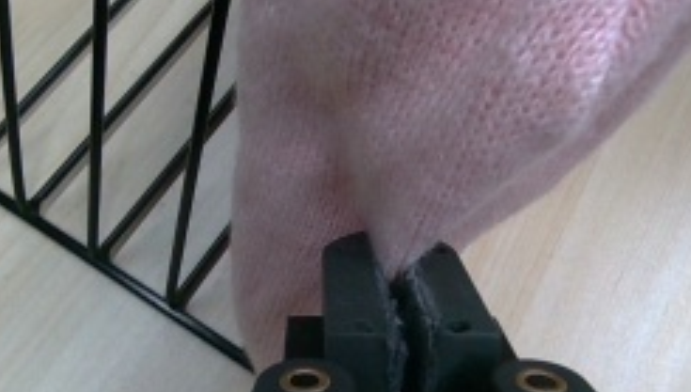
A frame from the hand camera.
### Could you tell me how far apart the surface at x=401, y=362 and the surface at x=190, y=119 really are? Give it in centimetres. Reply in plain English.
The surface at x=401, y=362 and the surface at x=190, y=119 sit about 17.4 cm from each other.

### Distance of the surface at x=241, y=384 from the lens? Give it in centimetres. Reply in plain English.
Relative to the camera, the surface at x=241, y=384 sits at a depth of 19.8 cm.

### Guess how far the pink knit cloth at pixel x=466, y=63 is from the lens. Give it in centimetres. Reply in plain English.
From the viewpoint of this photo, the pink knit cloth at pixel x=466, y=63 is 10.1 cm away.

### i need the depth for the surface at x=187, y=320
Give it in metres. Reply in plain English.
Seen from the camera, the surface at x=187, y=320 lies at a depth of 0.202 m.

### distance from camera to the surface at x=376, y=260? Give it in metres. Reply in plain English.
The camera sees the surface at x=376, y=260 at a depth of 0.104 m.

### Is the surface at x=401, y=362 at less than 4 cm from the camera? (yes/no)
no

